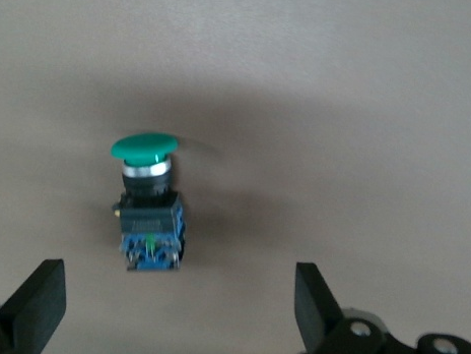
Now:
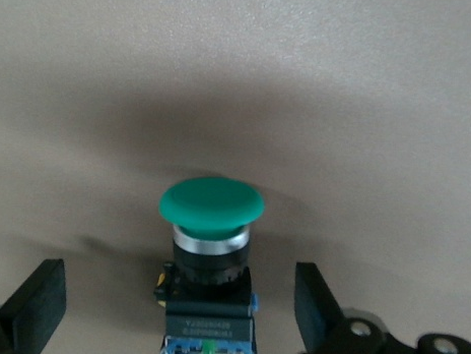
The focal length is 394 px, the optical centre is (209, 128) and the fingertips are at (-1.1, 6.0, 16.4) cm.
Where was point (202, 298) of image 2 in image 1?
[141, 205]
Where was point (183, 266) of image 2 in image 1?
[129, 187]
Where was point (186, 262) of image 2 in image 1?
[129, 184]
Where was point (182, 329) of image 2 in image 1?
[131, 227]
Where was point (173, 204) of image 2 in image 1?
[120, 148]
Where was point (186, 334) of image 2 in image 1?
[133, 230]
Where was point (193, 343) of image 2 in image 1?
[139, 237]
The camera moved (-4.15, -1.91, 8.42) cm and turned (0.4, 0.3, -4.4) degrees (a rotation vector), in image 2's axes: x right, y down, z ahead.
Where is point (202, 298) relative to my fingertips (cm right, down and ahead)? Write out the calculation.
In image 1: (141, 205)
Lens distortion: small
Without the rotation = (141, 205) rotated by (-0.4, -0.3, 4.4) degrees = (133, 202)
Disparity in y = 202 - 298 = -96 px
Pixels from centre = 202 - 128 = 74 px
Depth = (focal length * move down - pixels from centre * move ahead) / disparity = (394 * (-1.91) - 74 * 8.42) / (-96) = (-752.54 - 623.08) / (-96) = -1375.62 / (-96) = 14.3 cm
Right of the camera = (x - centre x) * depth / focal length = (202 - 209) * 14.3 / 394 = -0.3 cm
Down from the camera = (y - centre y) * depth / focal length = (298 - 128) * 14.3 / 394 = 6.2 cm
From the fingertips = (right, down, depth) - fingertips = (-0.3, 6.2, 14.3) - (-1.1, 6.0, 16.4) = (0.8, 0.2, -2.1) cm
Is that point where the fingertips would close? yes
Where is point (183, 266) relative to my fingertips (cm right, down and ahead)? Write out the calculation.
In image 1: (129, 187)
Lens distortion: small
Without the rotation = (129, 187) rotated by (-0.4, -0.3, 4.4) degrees = (122, 183)
Disparity in y = 183 - 266 = -83 px
Pixels from centre = 183 - 128 = 55 px
Depth = (focal length * move down - pixels from centre * move ahead) / disparity = (394 * (-1.91) - 55 * 8.42) / (-83) = (-752.54 - 463.1) / (-83) = -1215.64 / (-83) = 14.6 cm
Right of the camera = (x - centre x) * depth / focal length = (183 - 209) * 14.6 / 394 = -1.0 cm
Down from the camera = (y - centre y) * depth / focal length = (266 - 128) * 14.6 / 394 = 5.1 cm
From the fingertips = (right, down, depth) - fingertips = (-1.0, 5.1, 14.6) - (-1.1, 6.0, 16.4) = (0.1, -0.9, -1.8) cm
Is that point where the fingertips would close? maybe
